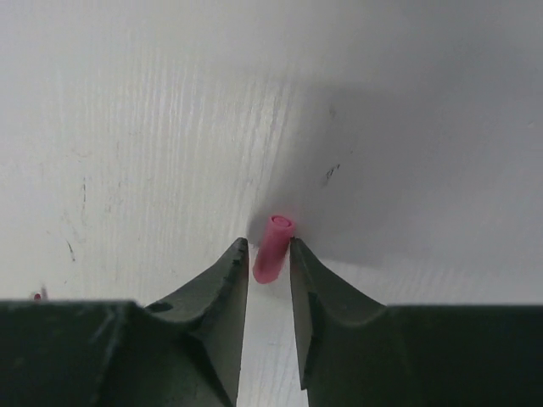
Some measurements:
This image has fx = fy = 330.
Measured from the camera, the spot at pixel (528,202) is 12.0 cm away.
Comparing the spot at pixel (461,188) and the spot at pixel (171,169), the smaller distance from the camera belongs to the spot at pixel (461,188).
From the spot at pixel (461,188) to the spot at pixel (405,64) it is 5.1 cm.
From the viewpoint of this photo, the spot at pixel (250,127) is 13.4 cm away.
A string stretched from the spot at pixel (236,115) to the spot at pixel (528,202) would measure 11.5 cm.
